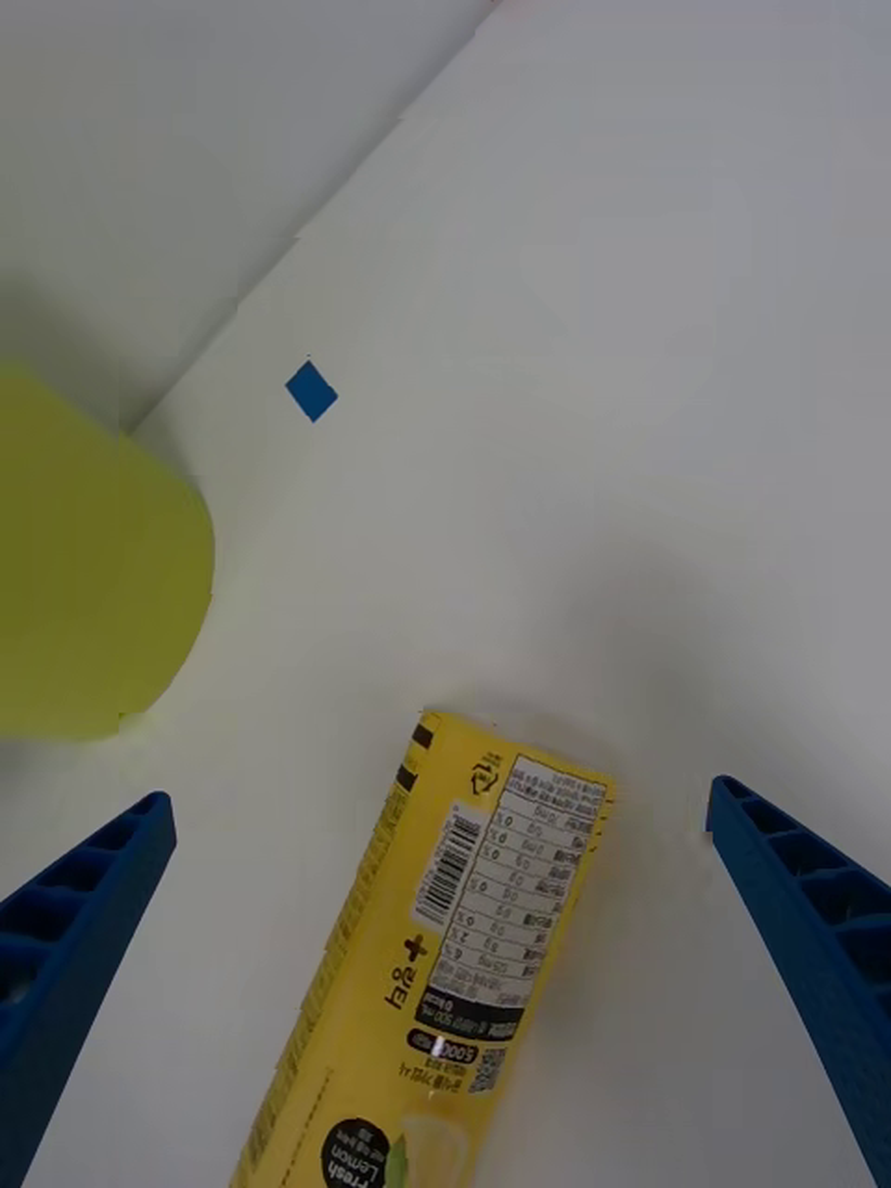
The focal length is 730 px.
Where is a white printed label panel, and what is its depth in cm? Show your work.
Pixel: (518, 864)
Endpoints: (459, 1034), (558, 771)
Size in pixels = √((558 - 459)² + (1034 - 771)²) = 281 px
Real size ≈ 7.2 cm
Distance from the camera = focal length · real size / size in pixels = 730 · 7.2 / 281 = 18.7 cm
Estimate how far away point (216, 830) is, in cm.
31.6
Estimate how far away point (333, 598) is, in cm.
32.5
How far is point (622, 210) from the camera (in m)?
0.313
